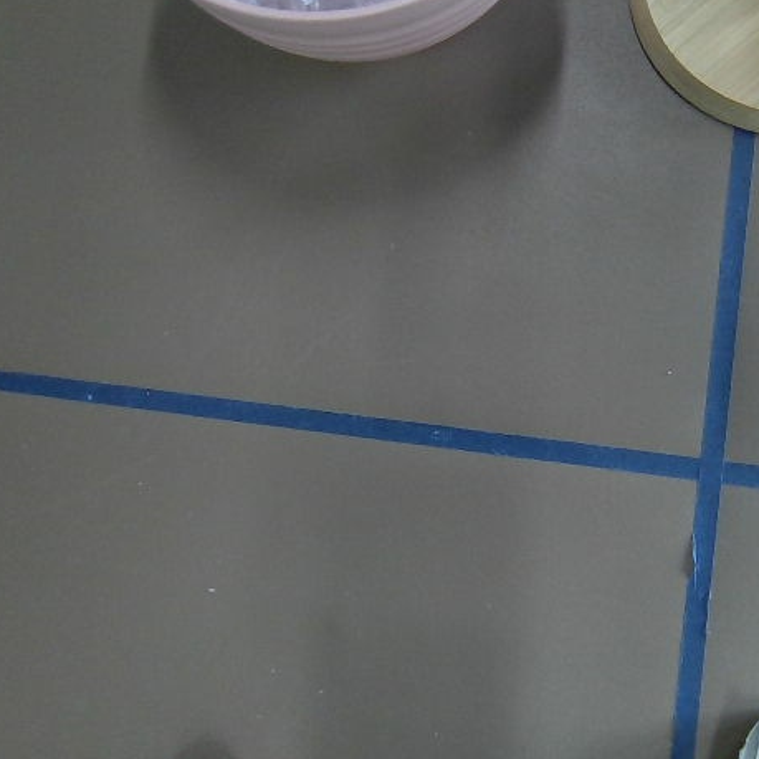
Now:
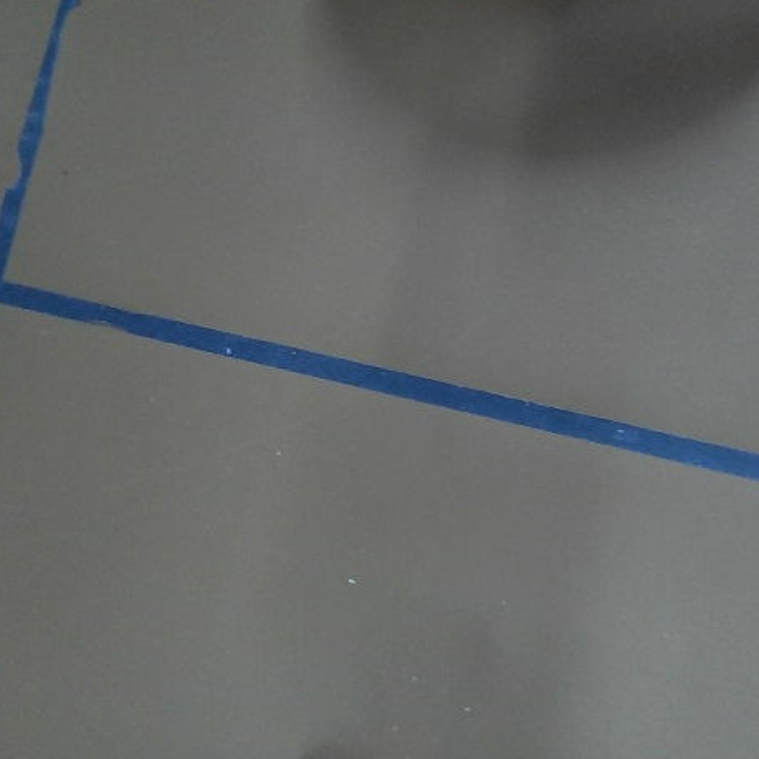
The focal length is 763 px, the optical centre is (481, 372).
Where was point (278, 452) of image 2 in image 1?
[140, 480]
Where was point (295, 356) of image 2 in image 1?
[149, 394]
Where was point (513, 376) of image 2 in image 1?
[341, 393]
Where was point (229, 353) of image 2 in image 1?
[90, 399]
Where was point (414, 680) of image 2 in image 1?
[274, 670]
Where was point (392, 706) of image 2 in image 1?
[257, 696]
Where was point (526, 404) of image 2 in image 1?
[354, 416]
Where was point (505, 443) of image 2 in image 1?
[338, 453]
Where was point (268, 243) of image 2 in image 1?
[119, 298]
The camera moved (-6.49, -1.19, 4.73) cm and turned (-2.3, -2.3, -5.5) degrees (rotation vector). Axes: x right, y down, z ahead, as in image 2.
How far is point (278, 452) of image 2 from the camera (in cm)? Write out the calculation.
Match in image 1: (140, 480)
Lens distortion: small
Without the rotation = (140, 480) rotated by (2.3, 2.3, 5.5) degrees = (170, 416)
Shift in x = 170 - 278 = -108 px
Pixels from centre = 170 - 481 = -311 px
Depth = (focal length * move right - pixels from centre * move ahead) / shift = (763 * (-6.49) - (-311) * 4.73) / (-108) = (-4951.87 - (-1471.03)) / (-108) = -3480.84 / (-108) = 32.2 cm
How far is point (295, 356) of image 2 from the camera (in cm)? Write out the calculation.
Match in image 1: (149, 394)
Lens distortion: small
Without the rotation = (149, 394) rotated by (2.3, 2.3, 5.5) degrees = (186, 333)
Shift in x = 186 - 295 = -109 px
Pixels from centre = 186 - 481 = -295 px
Depth = (focal length * move right - pixels from centre * move ahead) / shift = (763 * (-6.49) - (-295) * 4.73) / (-109) = (-4951.87 - (-1395.35)) / (-109) = -3556.52 / (-109) = 32.6 cm
